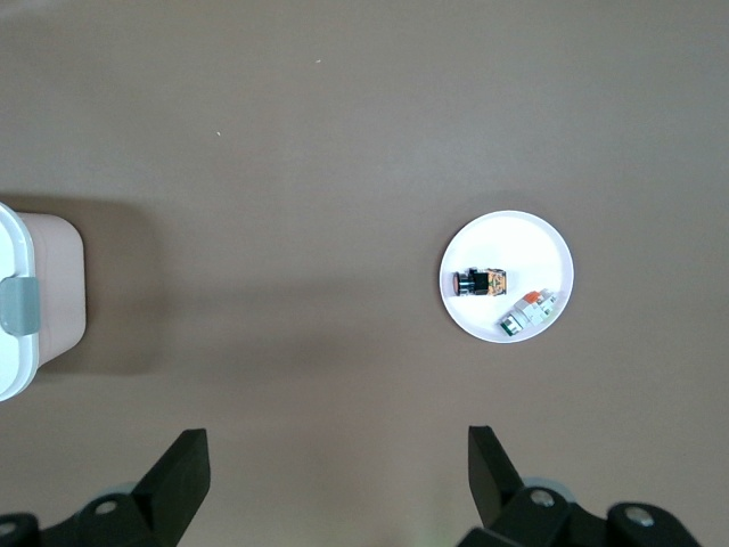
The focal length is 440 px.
Input: The surface at column 620, row 226 to the surface at column 292, row 29, how far (millimetres)?
Output: 526 mm.
Input: Let me know whether the surface at column 557, row 271 is farther from the camera than 910 mm. Write 1 for yes and 0 for no.
Output: 0
Input: Would you say the surface at column 293, row 333 sits under 990 mm away from the camera? Write 1 for yes and 0 for no.
Output: 1
Input: Tell me the distance between the camera and the surface at column 310, row 480. (in millimetres)
Output: 674 mm.
Input: In this picture, how far from the camera is the surface at column 537, row 279 (millimetres)?
Output: 623 mm.
